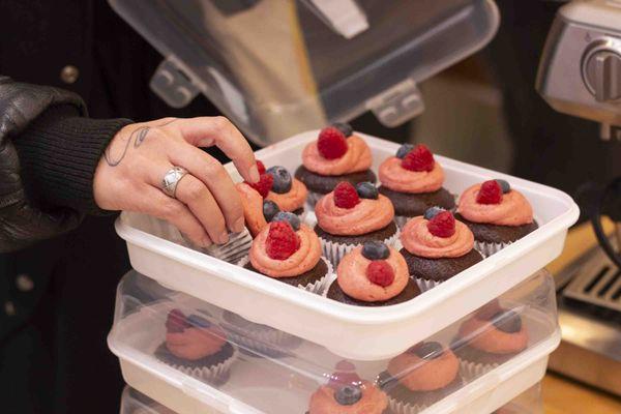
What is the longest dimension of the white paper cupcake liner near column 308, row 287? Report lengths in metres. 0.074 m.
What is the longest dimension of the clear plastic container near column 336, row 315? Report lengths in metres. 0.312 m.
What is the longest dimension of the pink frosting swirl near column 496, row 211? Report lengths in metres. 0.062 m.
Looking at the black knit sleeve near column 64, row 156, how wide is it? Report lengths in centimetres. 8.0 cm.
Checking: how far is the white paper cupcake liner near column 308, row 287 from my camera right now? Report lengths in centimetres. 111.1 cm.
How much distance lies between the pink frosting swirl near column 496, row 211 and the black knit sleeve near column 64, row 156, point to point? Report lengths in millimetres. 350 mm.
